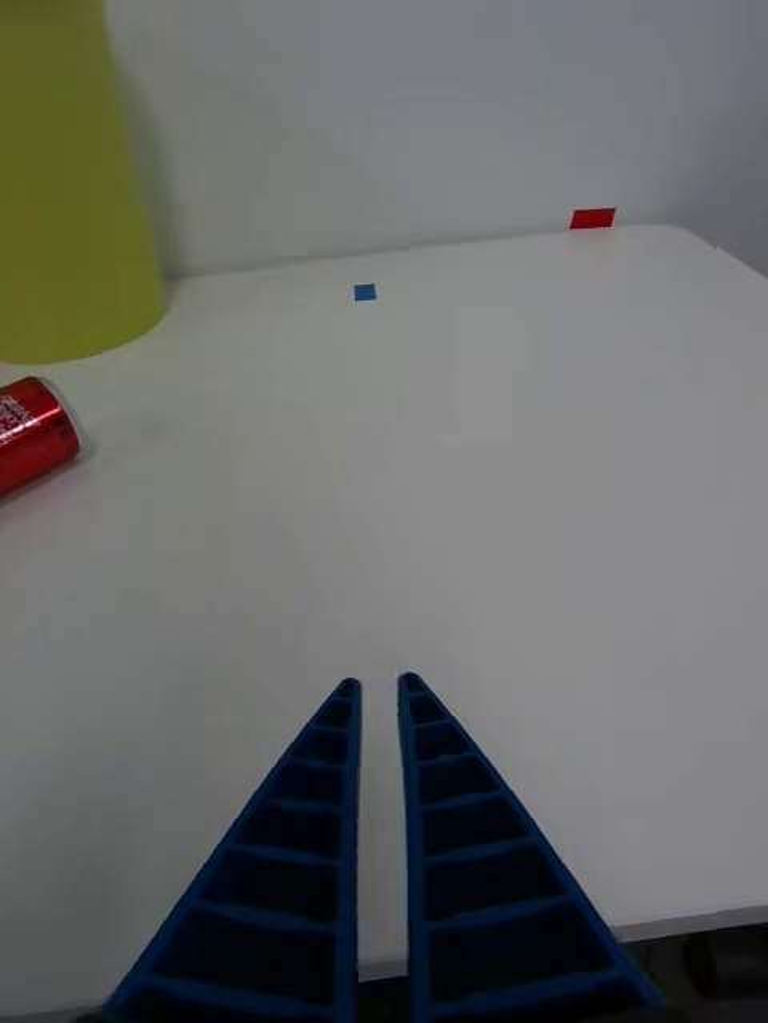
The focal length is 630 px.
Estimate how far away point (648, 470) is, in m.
0.33
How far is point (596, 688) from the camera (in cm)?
23.5
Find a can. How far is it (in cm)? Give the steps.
Position in the image: (29, 435)
Edge pixels: (40, 379), (40, 478)
Apparent size = 478 − 379 = 99 px
Real size ≈ 5.7 cm
Depth = focal length × real size / apparent size = 630 × 5.7 / 99 = 36.3 cm
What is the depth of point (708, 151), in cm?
61.5
